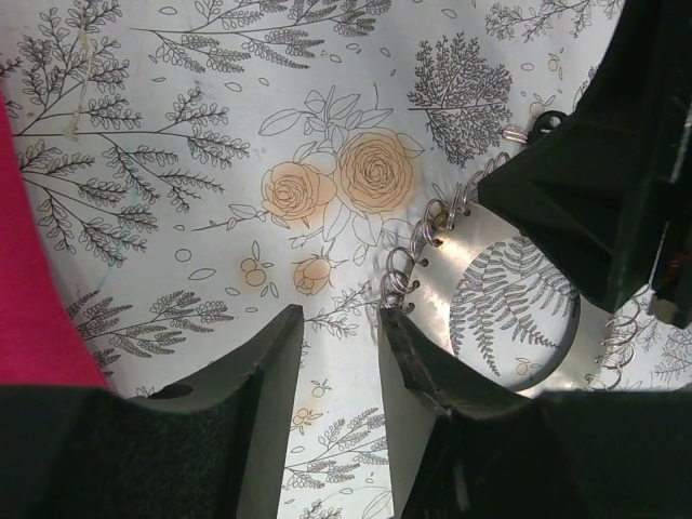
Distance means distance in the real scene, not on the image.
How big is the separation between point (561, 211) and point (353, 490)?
0.17 m

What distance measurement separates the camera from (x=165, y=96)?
170 mm

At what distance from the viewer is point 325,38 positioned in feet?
0.61

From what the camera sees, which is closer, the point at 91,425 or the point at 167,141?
the point at 91,425

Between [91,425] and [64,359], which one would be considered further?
[64,359]

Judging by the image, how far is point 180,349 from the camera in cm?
18.3

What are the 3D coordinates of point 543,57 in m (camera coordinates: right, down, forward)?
(0.103, -0.110, 0.221)

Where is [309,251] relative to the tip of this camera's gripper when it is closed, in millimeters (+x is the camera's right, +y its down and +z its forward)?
(-14, -25, 46)

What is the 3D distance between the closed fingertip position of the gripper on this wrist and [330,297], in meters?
0.05

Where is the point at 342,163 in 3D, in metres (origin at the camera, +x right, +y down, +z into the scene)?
(-0.003, -0.047, 0.195)

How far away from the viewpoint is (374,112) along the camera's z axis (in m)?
0.20

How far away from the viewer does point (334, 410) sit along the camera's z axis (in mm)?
209

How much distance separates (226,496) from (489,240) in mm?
189

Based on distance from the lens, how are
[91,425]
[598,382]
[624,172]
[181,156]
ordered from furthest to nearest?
[598,382] > [181,156] > [624,172] > [91,425]

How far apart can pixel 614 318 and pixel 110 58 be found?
297mm

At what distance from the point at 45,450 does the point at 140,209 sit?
15.9 cm

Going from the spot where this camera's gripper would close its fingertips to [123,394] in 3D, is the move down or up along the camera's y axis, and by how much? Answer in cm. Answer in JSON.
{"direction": "down", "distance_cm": 3.7}

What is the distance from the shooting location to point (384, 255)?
0.21 meters

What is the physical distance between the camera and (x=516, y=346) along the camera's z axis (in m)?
0.24

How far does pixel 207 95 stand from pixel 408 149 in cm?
9.4

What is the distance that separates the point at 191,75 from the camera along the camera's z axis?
0.17 m

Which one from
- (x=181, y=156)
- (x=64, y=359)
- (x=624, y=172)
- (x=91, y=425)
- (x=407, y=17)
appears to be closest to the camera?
(x=91, y=425)

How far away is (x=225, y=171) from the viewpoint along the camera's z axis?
180 mm

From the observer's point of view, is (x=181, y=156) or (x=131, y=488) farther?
(x=181, y=156)

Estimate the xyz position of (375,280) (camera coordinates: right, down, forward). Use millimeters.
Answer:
(13, 8, 207)

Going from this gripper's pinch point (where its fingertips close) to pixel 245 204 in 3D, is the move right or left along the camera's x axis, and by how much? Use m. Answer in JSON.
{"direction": "left", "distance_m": 0.041}

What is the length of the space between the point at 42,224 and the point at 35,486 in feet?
0.55
